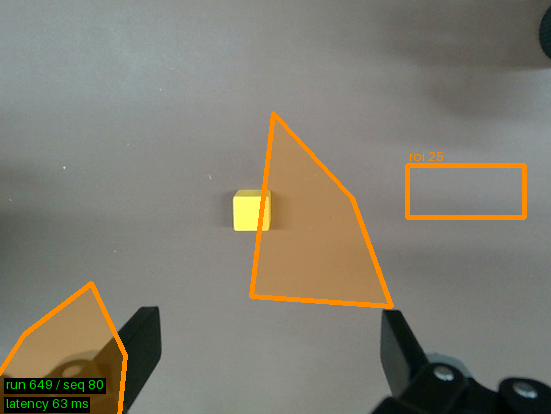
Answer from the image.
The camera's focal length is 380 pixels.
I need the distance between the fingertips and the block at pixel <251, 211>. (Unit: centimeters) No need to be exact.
36
